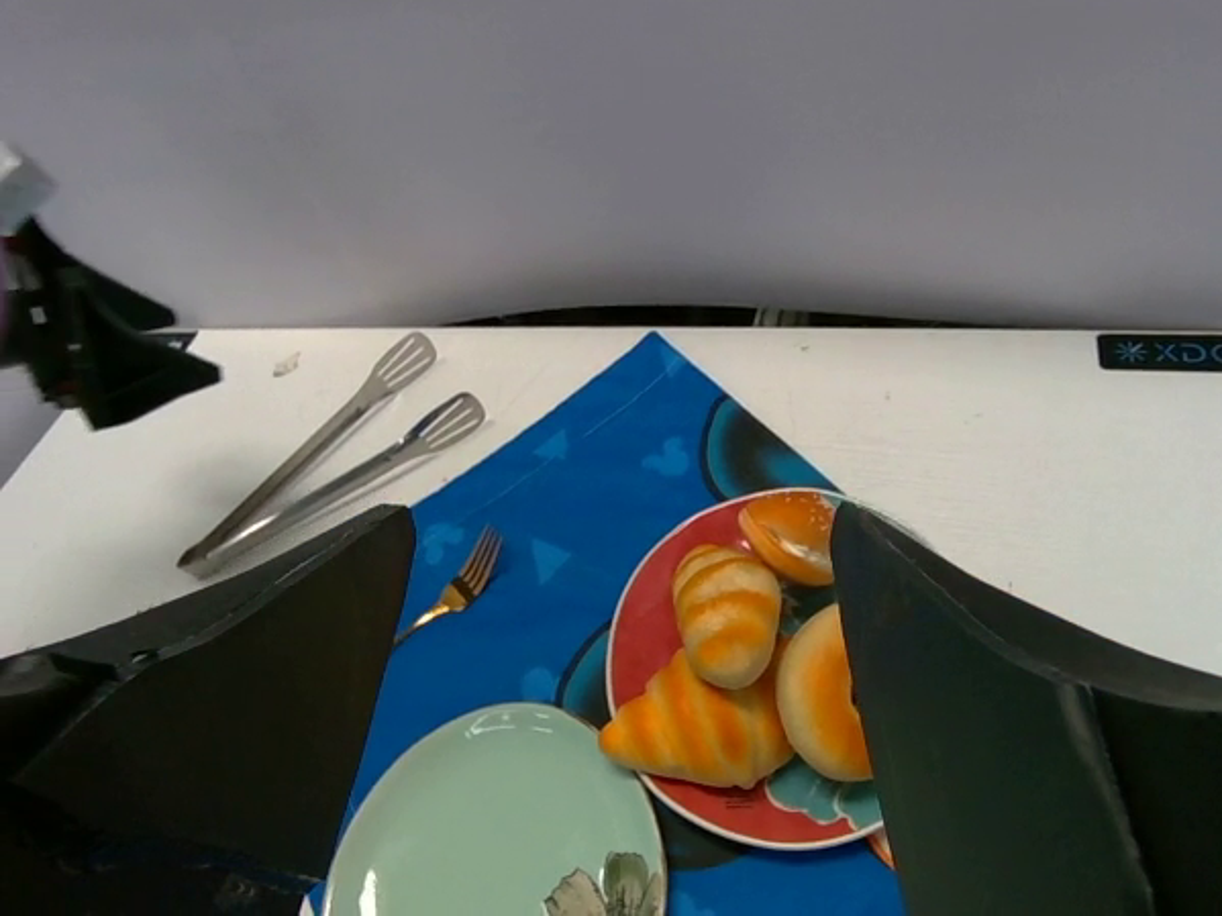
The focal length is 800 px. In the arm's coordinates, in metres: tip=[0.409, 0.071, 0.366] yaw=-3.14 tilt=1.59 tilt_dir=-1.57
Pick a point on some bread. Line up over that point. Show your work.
Bread: at (690, 731)
Spot straight below the gripper: (812, 894)
Error right in the image ≈ -0.049 m
Error up in the image ≈ 0.067 m
Image right, in the arm's axes = (cos(yaw), sin(yaw)) = (cos(-3.14), sin(-3.14)) = (-1.000, -0.002)
Image up, in the arm's axes = (-sin(yaw), cos(yaw)) = (0.002, -1.000)
Move = error right × image right + error up × image up = -0.049 × (-1.000, -0.002) + 0.067 × (0.002, -1.000) = (0.049, -0.067) m
Goal = tip + move = (0.409, 0.071) + (0.049, -0.067) = (0.458, 0.004) m
Distance to move = √(0.049² + (-0.067)²) = 0.083 m
Lined up already (within 0.02 m)? 0.083 ≥ 0.02, so no
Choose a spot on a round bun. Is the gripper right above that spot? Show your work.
Round bun: at (812, 686)
Spot straight below the gripper: (812, 894)
Error right in the image ≈ 0.017 m
Error up in the image ≈ 0.077 m
Image right, in the arm's axes = (cos(yaw), sin(yaw)) = (cos(-3.14), sin(-3.14)) = (-1.000, -0.002)
Image up, in the arm's axes = (-sin(yaw), cos(yaw)) = (0.002, -1.000)
Move = error right × image right + error up × image up = 0.017 × (-1.000, -0.002) + 0.077 × (0.002, -1.000) = (-0.017, -0.077) m
Goal = tip + move = (0.409, 0.071) + (-0.017, -0.077) = (0.392, -0.006) m
Distance to move = √((-0.017)² + (-0.077)²) = 0.079 m
Lined up (within 0.02 m)? 0.079 ≥ 0.02, so no
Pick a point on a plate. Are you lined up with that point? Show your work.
Plate: at (504, 815)
Spot straight below the gripper: (812, 894)
Error right in the image ≈ -0.172 m
Error up in the image ≈ 0.048 m
Image right, in the arm's axes = (cos(yaw), sin(yaw)) = (cos(-3.14), sin(-3.14)) = (-1.000, -0.002)
Image up, in the arm's axes = (-sin(yaw), cos(yaw)) = (0.002, -1.000)
Move = error right × image right + error up × image up = -0.172 × (-1.000, -0.002) + 0.048 × (0.002, -1.000) = (0.172, -0.048) m
Goal = tip + move = (0.409, 0.071) + (0.172, -0.048) = (0.581, 0.023) m
Distance to move = √(0.172² + (-0.048)²) = 0.179 m
Lined up (within 0.02 m)? 0.179 ≥ 0.02, so no
